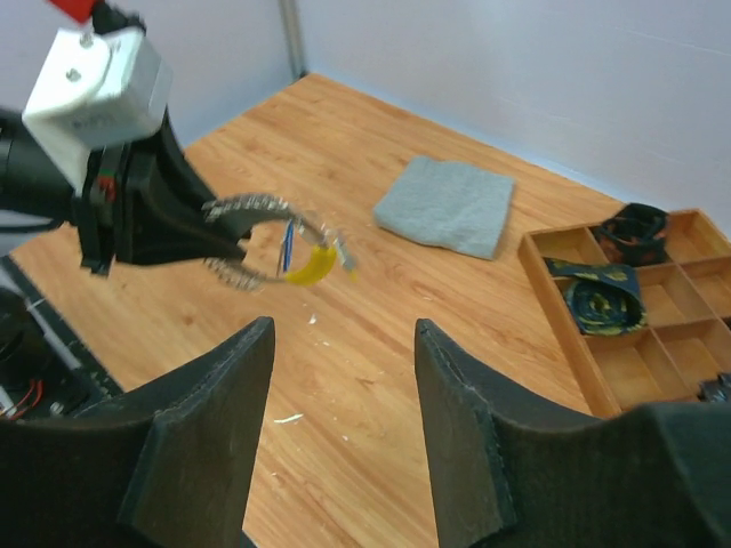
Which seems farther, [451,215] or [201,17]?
[201,17]

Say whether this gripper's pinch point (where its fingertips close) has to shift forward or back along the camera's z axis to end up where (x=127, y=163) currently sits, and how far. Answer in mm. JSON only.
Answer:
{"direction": "forward", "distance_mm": 77}

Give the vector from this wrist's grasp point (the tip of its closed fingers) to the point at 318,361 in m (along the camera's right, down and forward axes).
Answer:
(-0.049, 0.095, 0.416)

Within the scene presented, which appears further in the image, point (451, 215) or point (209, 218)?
point (451, 215)

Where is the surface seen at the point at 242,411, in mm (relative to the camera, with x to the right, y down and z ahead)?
(-30, 35, 110)

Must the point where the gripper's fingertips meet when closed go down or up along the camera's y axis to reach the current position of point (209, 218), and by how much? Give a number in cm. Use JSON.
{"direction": "up", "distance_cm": 5.4}

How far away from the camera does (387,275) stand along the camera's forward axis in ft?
2.114

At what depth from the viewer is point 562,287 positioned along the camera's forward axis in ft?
1.867

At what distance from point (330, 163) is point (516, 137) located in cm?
33.6

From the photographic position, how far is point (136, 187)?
223 mm

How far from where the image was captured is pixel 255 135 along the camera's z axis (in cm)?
88.2

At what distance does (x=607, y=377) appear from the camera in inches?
20.66

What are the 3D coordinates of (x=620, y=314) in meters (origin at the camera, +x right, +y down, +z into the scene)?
(0.311, 0.052, 0.531)

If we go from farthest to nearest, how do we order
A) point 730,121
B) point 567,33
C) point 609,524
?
point 567,33 → point 730,121 → point 609,524

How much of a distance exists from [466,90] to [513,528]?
833mm

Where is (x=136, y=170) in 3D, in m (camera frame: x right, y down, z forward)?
(-0.115, -0.051, 0.226)

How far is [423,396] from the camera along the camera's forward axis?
0.128 meters

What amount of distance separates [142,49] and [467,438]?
19.8 centimetres

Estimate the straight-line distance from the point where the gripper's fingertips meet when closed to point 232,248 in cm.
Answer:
18.8

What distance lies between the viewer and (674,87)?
0.582 m

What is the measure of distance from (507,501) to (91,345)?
665 millimetres

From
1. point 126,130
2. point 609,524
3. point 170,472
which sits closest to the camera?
point 609,524

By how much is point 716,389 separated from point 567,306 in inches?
6.43

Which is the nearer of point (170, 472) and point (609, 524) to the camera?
point (609, 524)

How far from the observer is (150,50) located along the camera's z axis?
190 mm

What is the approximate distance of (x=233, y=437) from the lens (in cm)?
10.3

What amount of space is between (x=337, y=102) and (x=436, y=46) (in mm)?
247
